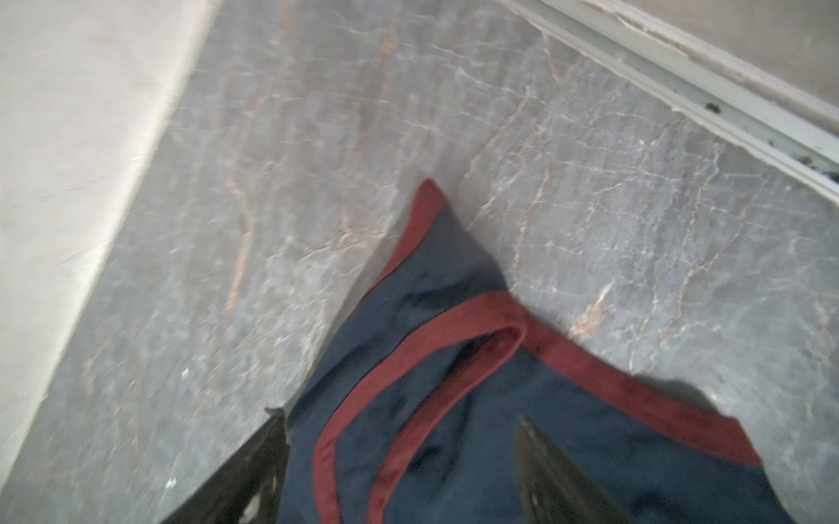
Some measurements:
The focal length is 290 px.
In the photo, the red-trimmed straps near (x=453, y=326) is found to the right of the gripper.
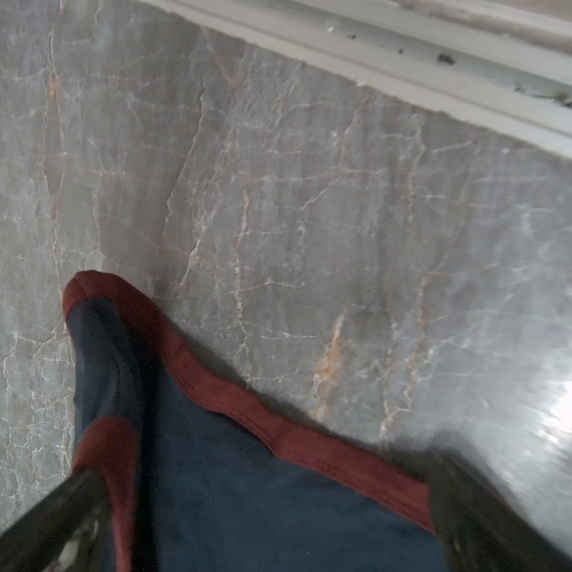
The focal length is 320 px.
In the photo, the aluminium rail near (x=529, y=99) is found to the right of the gripper.
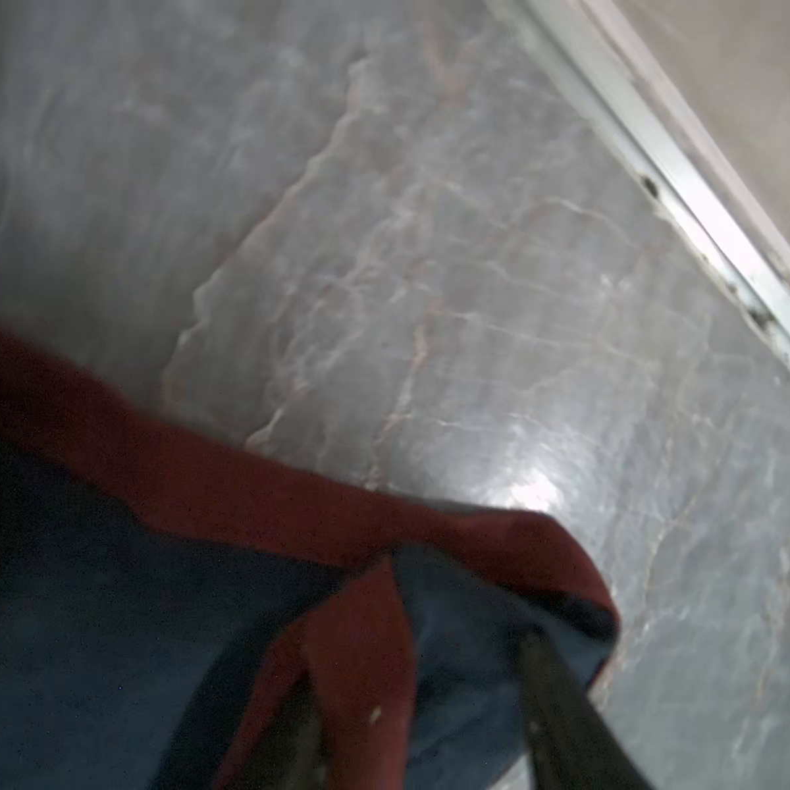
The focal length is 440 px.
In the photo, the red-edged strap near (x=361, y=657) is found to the left of the gripper.
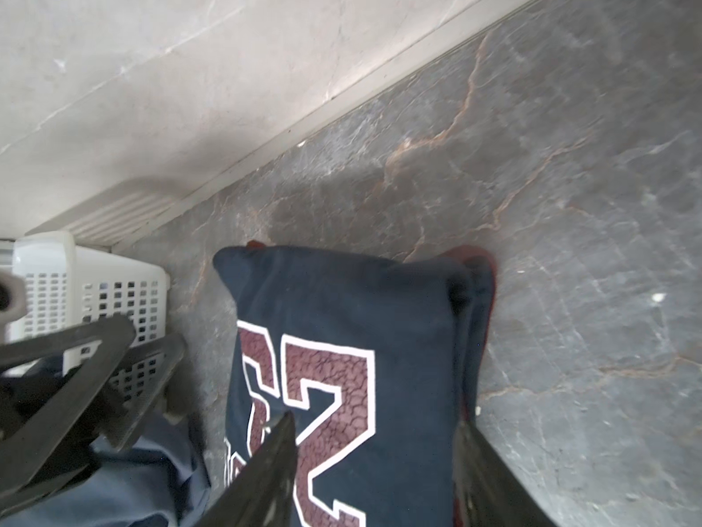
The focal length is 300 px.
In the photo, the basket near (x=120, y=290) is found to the left of the gripper.
